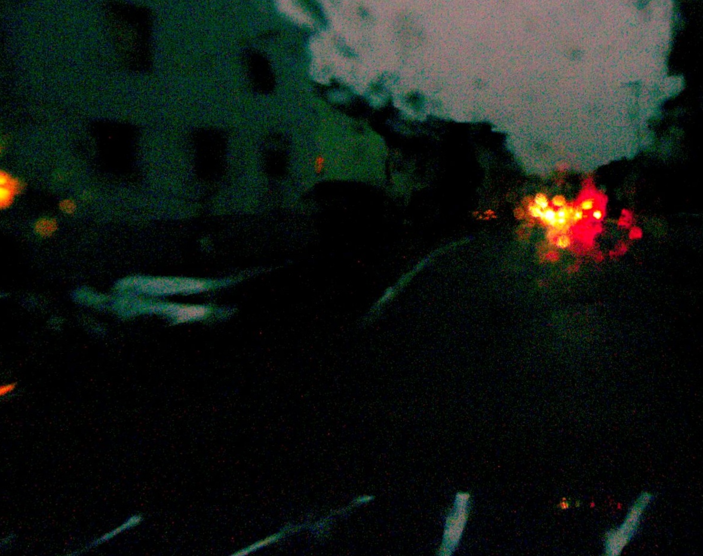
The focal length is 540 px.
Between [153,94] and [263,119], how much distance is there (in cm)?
333

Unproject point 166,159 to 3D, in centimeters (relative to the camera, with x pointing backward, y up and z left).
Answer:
(-1341, 273, 413)

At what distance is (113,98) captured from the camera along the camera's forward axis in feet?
40.3

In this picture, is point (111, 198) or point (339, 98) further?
point (339, 98)

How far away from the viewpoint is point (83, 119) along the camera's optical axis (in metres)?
11.9

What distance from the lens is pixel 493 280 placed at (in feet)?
38.2

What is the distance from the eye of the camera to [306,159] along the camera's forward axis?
17.3 meters

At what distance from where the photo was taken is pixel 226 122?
14.7m

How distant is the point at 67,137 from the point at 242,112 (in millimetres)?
4584

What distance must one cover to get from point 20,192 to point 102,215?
60.1 inches

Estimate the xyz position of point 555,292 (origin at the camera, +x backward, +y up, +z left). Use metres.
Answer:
(-9.48, -0.30, -3.70)

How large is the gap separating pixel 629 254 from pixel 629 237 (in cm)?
759

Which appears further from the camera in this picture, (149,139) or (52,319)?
(149,139)

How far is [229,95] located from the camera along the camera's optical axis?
14.7 metres

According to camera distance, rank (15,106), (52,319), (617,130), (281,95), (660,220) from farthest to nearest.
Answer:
(617,130) → (660,220) → (281,95) → (15,106) → (52,319)

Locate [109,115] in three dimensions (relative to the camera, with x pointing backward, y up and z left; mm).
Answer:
(-12254, 3410, 4900)

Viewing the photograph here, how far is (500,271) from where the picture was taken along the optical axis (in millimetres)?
12969

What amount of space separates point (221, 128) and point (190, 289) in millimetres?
5587

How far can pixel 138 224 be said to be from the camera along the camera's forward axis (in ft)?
42.6

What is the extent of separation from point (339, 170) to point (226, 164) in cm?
1930

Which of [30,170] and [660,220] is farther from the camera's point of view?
[660,220]

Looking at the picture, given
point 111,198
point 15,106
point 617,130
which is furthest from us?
point 617,130

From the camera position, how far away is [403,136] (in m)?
32.9
